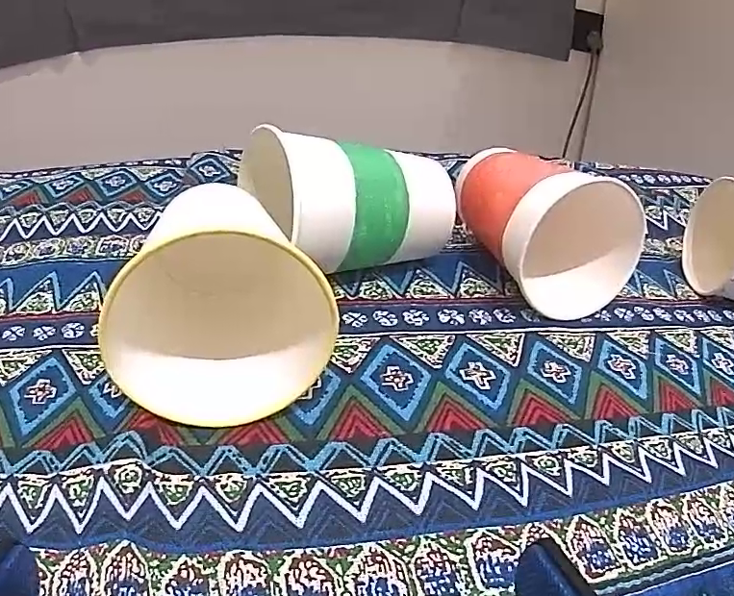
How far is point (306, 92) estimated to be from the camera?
1033 millimetres

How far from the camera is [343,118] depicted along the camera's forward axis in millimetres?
1076

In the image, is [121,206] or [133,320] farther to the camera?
[121,206]

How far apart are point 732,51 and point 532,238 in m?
0.804

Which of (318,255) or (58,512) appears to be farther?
(318,255)

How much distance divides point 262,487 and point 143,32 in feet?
3.116

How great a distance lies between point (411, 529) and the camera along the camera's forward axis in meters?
0.170

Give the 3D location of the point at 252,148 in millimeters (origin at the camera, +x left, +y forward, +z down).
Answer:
(52, 273, -72)

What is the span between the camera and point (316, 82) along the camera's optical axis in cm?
102.5

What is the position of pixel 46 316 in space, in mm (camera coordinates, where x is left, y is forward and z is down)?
(145, 243, 5)

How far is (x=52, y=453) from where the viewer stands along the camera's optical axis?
0.177 metres

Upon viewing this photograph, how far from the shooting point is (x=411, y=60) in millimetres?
1043

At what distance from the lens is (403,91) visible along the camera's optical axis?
3.520 ft

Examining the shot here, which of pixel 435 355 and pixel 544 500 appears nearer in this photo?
pixel 544 500

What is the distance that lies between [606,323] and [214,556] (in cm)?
22.1

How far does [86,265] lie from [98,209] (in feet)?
0.211

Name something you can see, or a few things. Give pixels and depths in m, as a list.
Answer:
- woven patterned cloth (275, 521): 0.167 m

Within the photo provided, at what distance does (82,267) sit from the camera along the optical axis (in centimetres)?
28.0
